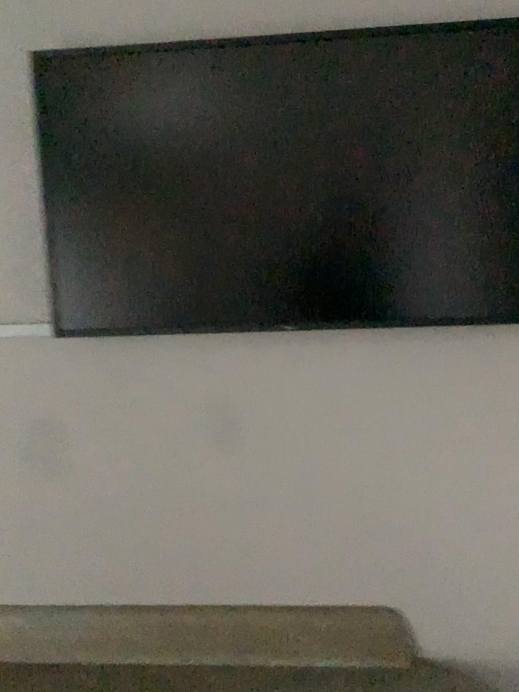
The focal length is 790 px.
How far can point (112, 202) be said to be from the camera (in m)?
2.02

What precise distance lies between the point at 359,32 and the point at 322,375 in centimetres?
87

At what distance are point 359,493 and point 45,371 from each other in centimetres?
93

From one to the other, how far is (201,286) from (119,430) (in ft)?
1.61

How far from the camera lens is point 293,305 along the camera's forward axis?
1983 mm

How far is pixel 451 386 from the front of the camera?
205 centimetres

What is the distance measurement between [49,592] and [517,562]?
4.32 feet

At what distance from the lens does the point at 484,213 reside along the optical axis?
1.89 meters

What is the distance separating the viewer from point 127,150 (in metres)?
2.00

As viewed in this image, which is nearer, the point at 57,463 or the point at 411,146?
the point at 411,146

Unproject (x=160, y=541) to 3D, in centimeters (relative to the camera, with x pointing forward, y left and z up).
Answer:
(224, 28, -55)

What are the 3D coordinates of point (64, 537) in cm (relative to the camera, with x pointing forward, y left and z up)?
(228, 56, -55)

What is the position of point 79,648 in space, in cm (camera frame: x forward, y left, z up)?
(226, 51, -85)

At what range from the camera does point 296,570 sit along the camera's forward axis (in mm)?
2195

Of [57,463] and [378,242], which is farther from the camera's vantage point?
[57,463]

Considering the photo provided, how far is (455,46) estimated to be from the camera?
184 centimetres

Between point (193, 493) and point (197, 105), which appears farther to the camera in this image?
point (193, 493)

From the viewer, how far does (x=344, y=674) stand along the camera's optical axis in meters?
2.17

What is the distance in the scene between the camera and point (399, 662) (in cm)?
216

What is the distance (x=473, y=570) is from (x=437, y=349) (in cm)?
61

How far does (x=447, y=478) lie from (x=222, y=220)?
90 cm
